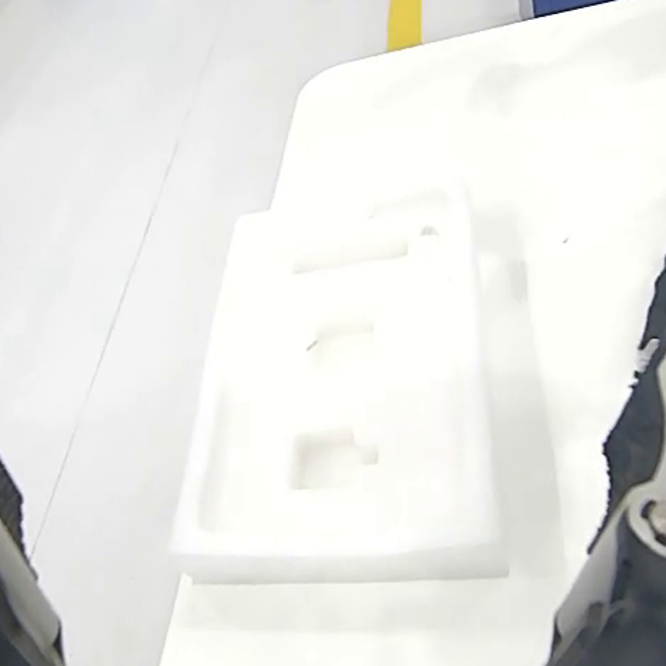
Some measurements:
viewer distance to the white foam tray (cm) ... 44.3
the white foam tray measured width (cm) ... 19.9
